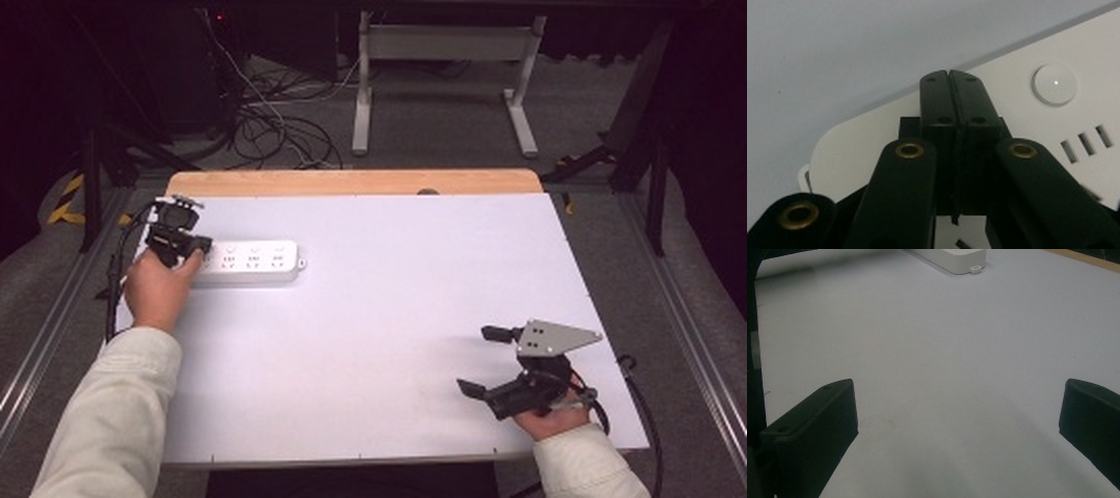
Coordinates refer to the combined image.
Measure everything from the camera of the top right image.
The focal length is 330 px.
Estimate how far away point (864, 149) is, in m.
0.111
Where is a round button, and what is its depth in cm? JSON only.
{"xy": [1055, 85], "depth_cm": 11.1}
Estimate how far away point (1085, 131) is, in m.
0.108
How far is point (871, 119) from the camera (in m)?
0.113
